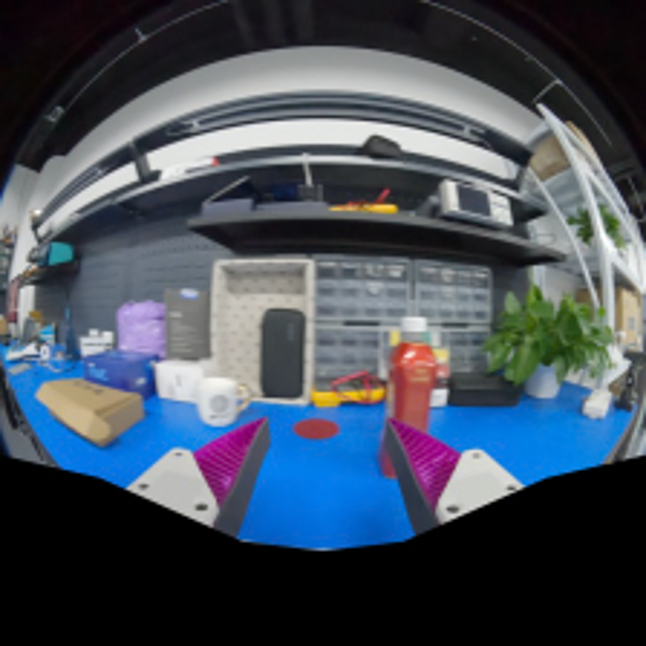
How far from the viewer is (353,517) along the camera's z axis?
21.5 cm

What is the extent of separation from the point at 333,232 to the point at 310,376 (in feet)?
1.28

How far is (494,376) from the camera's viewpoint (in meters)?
0.55

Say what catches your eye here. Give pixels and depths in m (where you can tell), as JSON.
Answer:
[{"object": "smaller white cup", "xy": [217, 402], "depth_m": 0.425}, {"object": "blue counter", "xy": [333, 477], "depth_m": 0.302}, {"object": "dark shelf", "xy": [376, 223], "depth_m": 0.561}, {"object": "dark panel", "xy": [266, 327], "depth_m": 0.598}, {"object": "white pot", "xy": [543, 382]}, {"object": "white cap", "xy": [413, 324], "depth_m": 0.297}]

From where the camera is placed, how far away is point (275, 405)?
1.951ft

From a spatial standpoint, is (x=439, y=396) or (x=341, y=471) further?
(x=439, y=396)

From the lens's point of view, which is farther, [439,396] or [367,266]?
[367,266]

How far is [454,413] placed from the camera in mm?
508

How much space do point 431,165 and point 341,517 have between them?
1137 mm

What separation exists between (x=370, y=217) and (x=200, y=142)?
904mm

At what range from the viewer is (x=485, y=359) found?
690mm

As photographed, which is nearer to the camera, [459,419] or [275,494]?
[275,494]

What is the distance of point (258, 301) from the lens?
67.2 cm

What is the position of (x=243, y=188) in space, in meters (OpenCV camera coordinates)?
(-0.234, -0.383, 0.630)

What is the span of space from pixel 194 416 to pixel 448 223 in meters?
0.74

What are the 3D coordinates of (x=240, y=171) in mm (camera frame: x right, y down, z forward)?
(-260, -465, 649)

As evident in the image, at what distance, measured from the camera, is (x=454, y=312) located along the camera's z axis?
0.68 meters

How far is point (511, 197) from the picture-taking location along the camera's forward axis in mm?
625
